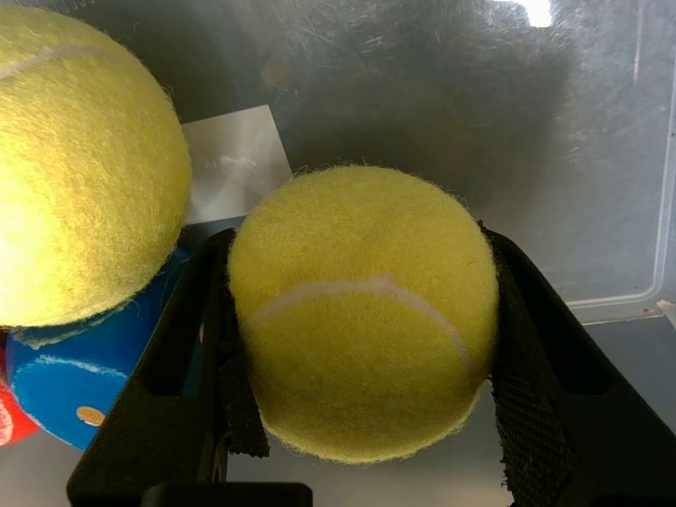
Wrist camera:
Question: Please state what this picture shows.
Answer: The picture shows a black gripper holding a yellow tennis ball above a greyish plastic surface, with another yellow ball and some colourful items nearby.

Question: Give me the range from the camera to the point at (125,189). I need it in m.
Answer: 0.100 m

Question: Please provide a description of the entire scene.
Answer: A fuzzy yellow ball with a pale seam is held between two black gripper fingers in the centre of the view. A second yellow ball lies at the upper left, beside a small whitish rectangular piece and above a blue object and a partly visible red one. The background is a scuffed, shiny grey surface that appears to be translucent plastic.

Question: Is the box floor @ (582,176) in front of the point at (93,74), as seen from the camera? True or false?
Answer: False

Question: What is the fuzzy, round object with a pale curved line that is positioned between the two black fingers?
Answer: It is a tennis ball.

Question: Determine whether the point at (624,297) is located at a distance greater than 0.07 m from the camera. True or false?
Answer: True

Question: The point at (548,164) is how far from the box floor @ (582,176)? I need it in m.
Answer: 0.010 m

